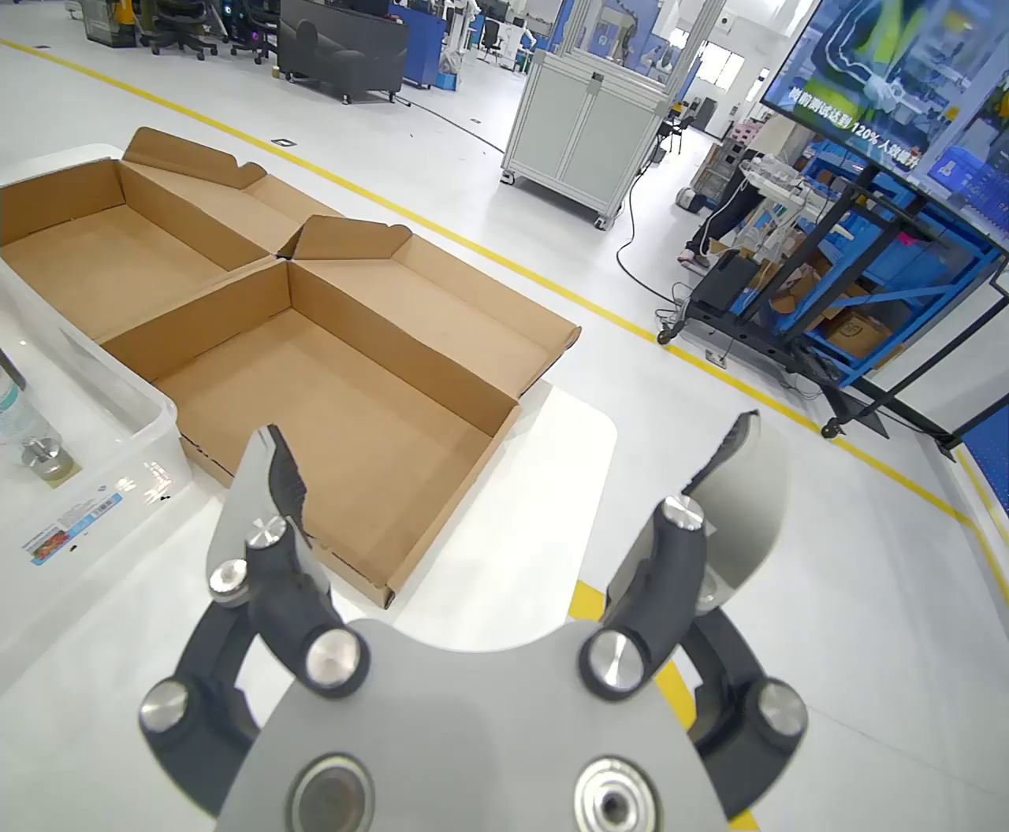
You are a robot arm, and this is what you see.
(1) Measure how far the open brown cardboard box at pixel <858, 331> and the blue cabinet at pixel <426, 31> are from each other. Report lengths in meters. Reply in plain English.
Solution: The estimated distance from the blue cabinet at pixel <426, 31> to the open brown cardboard box at pixel <858, 331> is 4.383 m.
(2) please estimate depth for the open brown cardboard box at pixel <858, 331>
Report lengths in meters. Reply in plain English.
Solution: The open brown cardboard box at pixel <858, 331> is at a depth of 1.948 m.
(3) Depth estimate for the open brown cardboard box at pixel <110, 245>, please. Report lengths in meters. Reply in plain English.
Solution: The distance between the lens and the open brown cardboard box at pixel <110, 245> is 0.458 m.
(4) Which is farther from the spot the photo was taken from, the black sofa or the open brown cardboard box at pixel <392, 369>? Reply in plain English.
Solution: Out of the black sofa and the open brown cardboard box at pixel <392, 369>, the one further from the camera is the black sofa.
